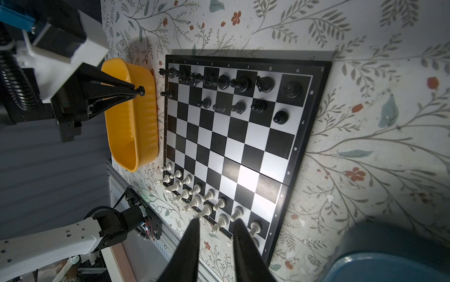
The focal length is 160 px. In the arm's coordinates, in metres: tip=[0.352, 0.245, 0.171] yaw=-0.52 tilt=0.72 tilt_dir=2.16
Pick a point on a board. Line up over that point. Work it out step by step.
Board: at (239, 154)
Going straight down, the gripper lands at: (283, 163)
Gap right in the picture ≈ -0.064 m
Gap up in the picture ≈ 0.000 m
Picture right, in the arm's axes = (cos(yaw), sin(yaw)) = (cos(-0.52), sin(-0.52)) = (0.868, -0.497)
Picture up, in the arm's axes = (-sin(yaw), cos(yaw)) = (0.497, 0.868)
Move = gap right * picture right + gap up * picture up = -0.064 * (0.868, -0.497) + 0.000 * (0.497, 0.868) = (-0.056, 0.032) m
New position = tip + move = (0.352, 0.245) + (-0.056, 0.032) = (0.296, 0.277) m
Distance to move = sqrt((-0.056)^2 + 0.032^2) = 0.064 m
Lined up to begin with (within 0.02 m)? 0.064 >= 0.02, so no
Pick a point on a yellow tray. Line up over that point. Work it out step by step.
Yellow tray: at (138, 119)
Going straight down, the gripper lands at: (283, 163)
Gap right in the picture ≈ -0.294 m
Gap up in the picture ≈ 0.044 m
Picture right, in the arm's axes = (cos(yaw), sin(yaw)) = (cos(-0.52), sin(-0.52)) = (0.868, -0.497)
Picture up, in the arm's axes = (-sin(yaw), cos(yaw)) = (0.497, 0.868)
Move = gap right * picture right + gap up * picture up = -0.294 * (0.868, -0.497) + 0.044 * (0.497, 0.868) = (-0.233, 0.184) m
New position = tip + move = (0.352, 0.245) + (-0.233, 0.184) = (0.119, 0.429) m
Distance to move = sqrt((-0.233)^2 + 0.184^2) = 0.297 m
Lined up to begin with (within 0.02 m)? 0.297 >= 0.02, so no
